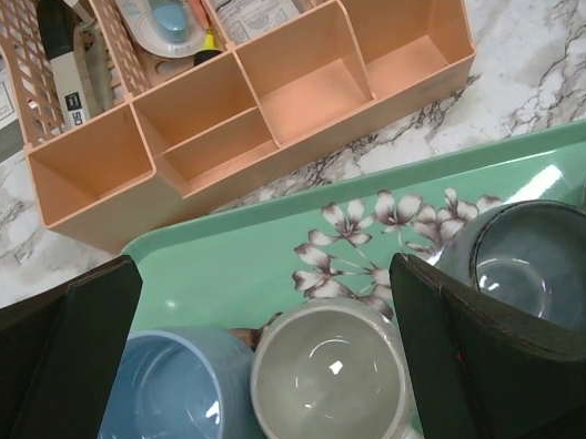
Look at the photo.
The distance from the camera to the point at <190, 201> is 0.328 m.
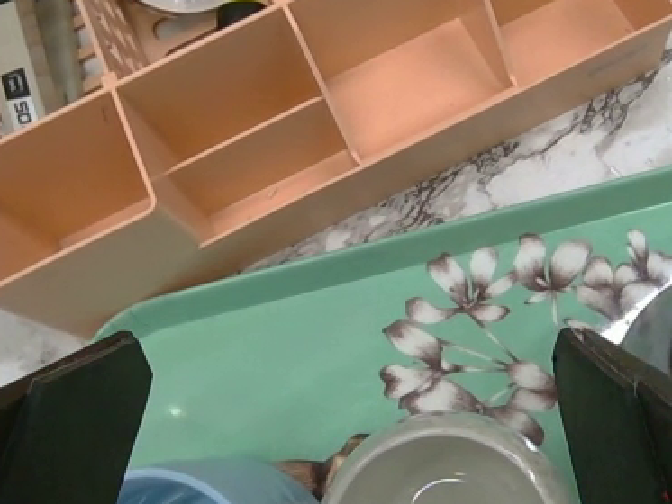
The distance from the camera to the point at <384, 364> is 0.323 m.
